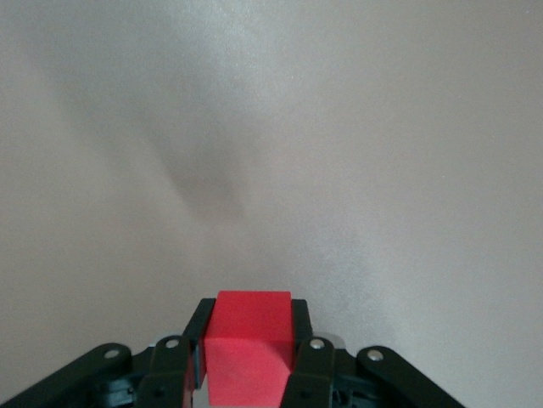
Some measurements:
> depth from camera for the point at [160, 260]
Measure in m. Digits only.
0.276
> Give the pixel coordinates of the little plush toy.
not in the image
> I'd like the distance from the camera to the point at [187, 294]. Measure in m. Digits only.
0.283
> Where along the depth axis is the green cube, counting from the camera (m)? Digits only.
not visible
